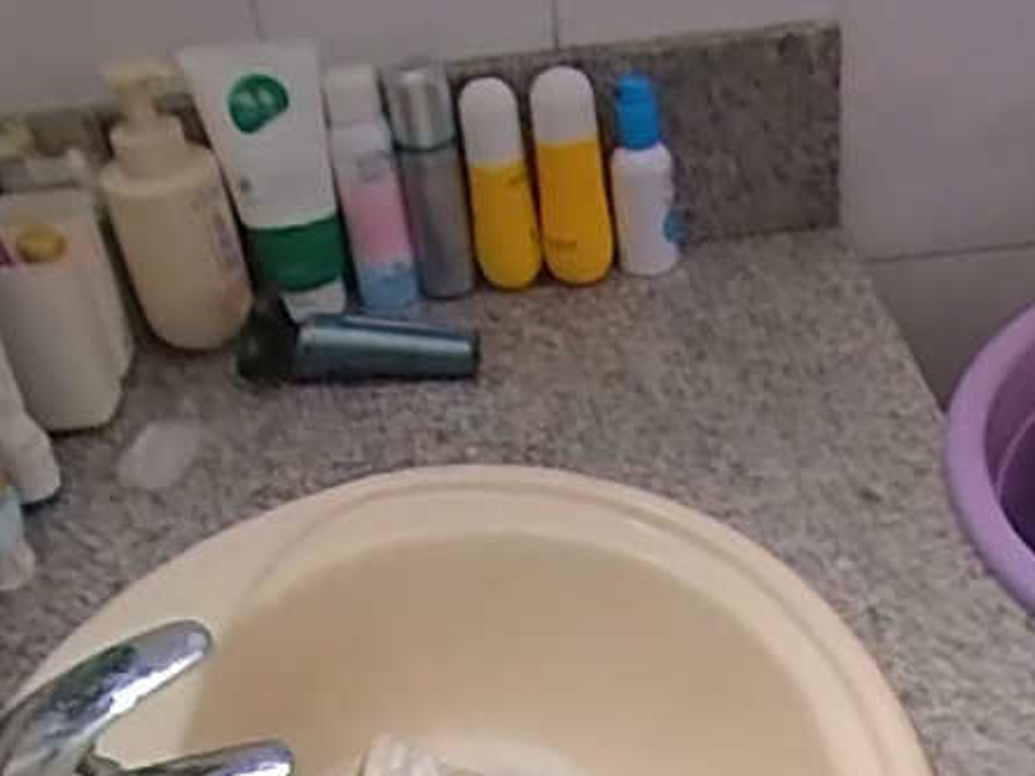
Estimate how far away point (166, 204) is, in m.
0.91
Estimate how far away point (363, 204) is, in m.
0.96
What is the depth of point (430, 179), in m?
0.97
